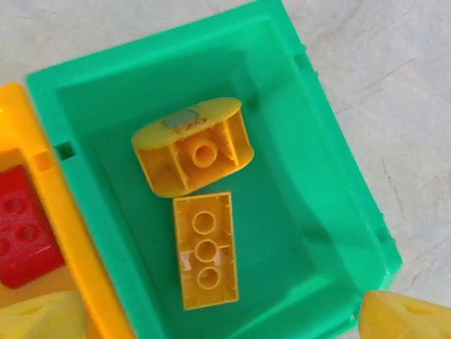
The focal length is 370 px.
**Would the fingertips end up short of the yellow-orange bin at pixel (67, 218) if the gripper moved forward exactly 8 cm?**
No.

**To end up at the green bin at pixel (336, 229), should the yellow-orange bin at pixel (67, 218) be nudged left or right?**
Right.

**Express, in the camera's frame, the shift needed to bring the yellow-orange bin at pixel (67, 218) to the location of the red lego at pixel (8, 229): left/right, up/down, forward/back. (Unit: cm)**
5.0 cm to the left, 1.1 cm down, 4.6 cm forward.

